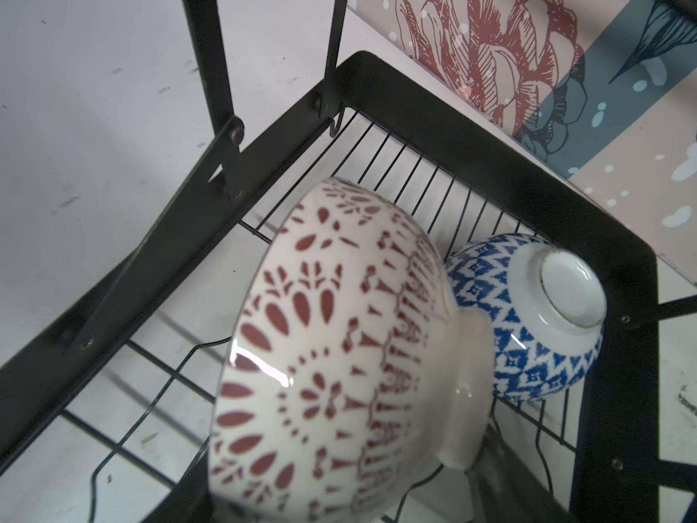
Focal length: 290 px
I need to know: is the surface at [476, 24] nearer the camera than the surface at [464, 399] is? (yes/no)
No.
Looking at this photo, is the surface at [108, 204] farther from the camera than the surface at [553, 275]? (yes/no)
Yes.
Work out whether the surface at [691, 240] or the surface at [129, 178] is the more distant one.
The surface at [691, 240].
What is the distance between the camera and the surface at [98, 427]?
0.167 m.
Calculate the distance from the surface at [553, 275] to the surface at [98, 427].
0.272 m.
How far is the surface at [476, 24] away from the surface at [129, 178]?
0.390 m.
